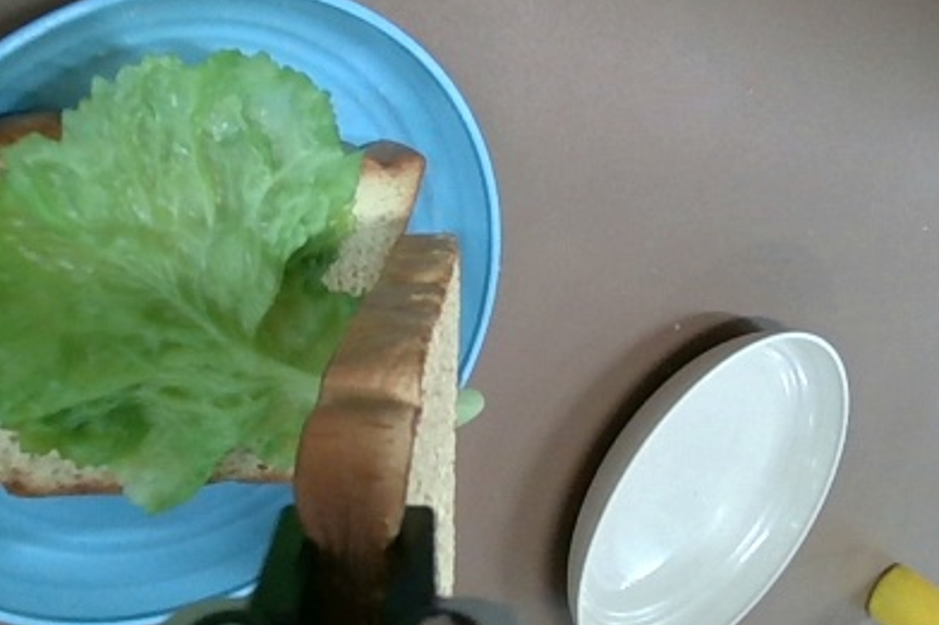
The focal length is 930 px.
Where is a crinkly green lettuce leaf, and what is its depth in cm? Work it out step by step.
Position in the image: (130, 307)
Edges: (66, 454), (261, 56)
Span in pixels = √((261 - 66)² + (454 - 56)²) = 443 px
Real span ≈ 11.9 cm
Depth = focal length × real span / span in pixels = 930 × 11.9 / 443 = 25.0 cm
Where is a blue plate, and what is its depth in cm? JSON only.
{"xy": [46, 563], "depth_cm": 27.2}
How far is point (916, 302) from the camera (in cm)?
57.2
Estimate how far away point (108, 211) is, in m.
0.23
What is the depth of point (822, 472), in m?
0.53
